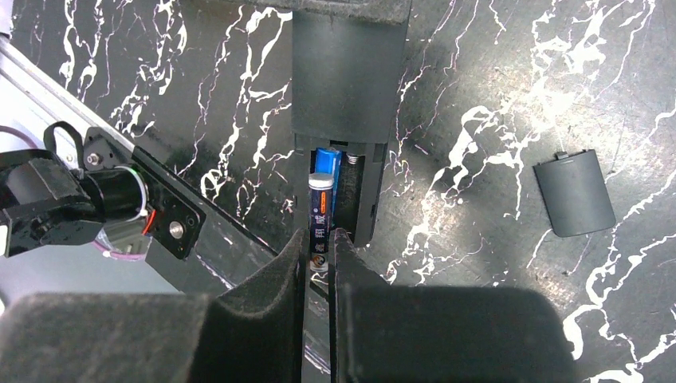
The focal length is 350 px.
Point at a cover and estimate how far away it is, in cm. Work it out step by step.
Pixel: (574, 191)
Edge pixels: (561, 152), (586, 233)
Size in pixels = √((586 − 561)² + (233 − 152)²) = 85 px
Real size ≈ 6.0 cm
Distance = focal length × real size ÷ size in pixels = 350 × 6.0 ÷ 85 = 24.7 cm
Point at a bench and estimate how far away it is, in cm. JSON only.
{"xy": [494, 96], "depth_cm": 25.5}
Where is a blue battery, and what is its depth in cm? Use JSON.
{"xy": [326, 162], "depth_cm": 13.7}
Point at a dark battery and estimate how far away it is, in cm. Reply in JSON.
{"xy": [320, 209], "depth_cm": 13.9}
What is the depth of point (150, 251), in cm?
43.0
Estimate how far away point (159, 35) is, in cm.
36.3
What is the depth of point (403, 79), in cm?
27.8
